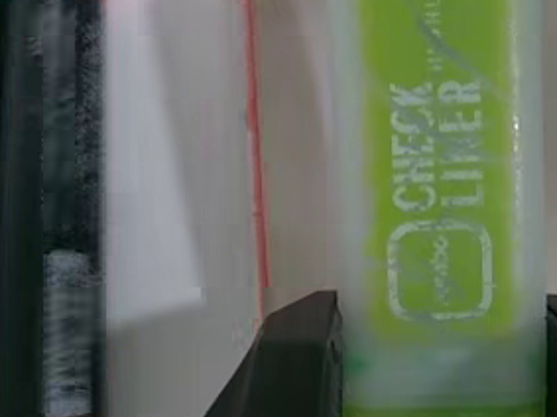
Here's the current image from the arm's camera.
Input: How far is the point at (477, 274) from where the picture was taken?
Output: Looks like 8.4cm.
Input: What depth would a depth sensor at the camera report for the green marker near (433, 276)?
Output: Around 8.5cm.
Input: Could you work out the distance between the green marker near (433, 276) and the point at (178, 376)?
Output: My estimate is 6.2cm.
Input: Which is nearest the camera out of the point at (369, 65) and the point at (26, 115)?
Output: The point at (369, 65) is in front.
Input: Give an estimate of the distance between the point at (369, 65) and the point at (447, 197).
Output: About 1.7cm.
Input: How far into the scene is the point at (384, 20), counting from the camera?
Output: 8.7cm or so.
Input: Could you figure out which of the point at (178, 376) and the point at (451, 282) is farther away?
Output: I'd go with the point at (178, 376).
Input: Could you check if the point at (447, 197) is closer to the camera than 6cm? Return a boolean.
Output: False
